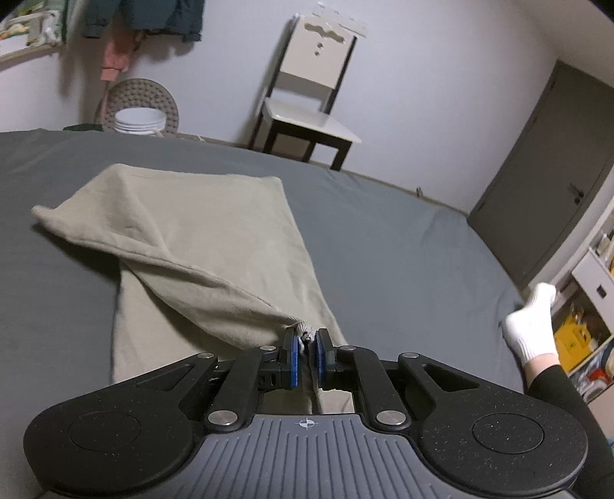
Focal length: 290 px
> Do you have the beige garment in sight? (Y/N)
Y.
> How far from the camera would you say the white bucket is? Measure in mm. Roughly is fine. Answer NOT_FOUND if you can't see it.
Approx. 983 millimetres.
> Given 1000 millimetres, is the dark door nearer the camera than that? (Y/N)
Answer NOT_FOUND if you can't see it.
N.
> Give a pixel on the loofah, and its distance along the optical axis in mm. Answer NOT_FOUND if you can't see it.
NOT_FOUND
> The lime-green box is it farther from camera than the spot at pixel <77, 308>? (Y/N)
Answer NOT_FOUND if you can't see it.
NOT_FOUND
